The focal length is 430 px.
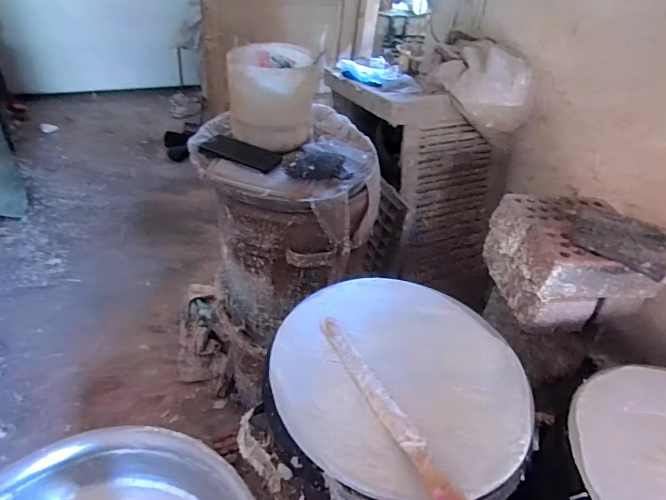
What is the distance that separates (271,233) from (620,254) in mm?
629

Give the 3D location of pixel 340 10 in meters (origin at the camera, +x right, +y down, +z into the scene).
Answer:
(0.038, -1.247, 2.255)

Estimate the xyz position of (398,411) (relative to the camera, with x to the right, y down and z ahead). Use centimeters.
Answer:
(8.4, 20.8, 56.0)

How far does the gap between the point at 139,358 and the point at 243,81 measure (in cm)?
119.7

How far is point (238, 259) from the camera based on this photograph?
0.946 meters

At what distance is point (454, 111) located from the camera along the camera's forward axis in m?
1.165

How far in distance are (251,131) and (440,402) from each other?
0.660 m

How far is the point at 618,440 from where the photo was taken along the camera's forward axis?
0.580 meters

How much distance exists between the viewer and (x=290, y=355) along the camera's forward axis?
619 millimetres

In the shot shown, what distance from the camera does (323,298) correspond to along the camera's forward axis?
2.362 feet

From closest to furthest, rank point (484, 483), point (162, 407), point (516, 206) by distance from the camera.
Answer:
1. point (484, 483)
2. point (516, 206)
3. point (162, 407)

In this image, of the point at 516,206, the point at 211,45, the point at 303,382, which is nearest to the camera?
the point at 303,382

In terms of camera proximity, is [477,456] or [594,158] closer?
[477,456]

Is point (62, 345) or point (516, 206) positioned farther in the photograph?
point (62, 345)

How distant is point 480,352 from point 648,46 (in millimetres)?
816

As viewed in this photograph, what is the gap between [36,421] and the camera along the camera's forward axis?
1.410m

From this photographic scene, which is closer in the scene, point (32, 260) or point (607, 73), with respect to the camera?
point (607, 73)

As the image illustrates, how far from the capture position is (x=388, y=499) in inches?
19.66

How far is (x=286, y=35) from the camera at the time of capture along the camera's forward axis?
2.200m

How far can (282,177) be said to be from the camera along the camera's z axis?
0.870 meters

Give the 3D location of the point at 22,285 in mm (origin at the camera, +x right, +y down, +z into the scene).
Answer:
(-1290, 146, 1800)

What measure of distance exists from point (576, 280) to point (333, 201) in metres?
0.456

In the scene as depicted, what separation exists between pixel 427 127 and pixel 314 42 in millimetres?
1398
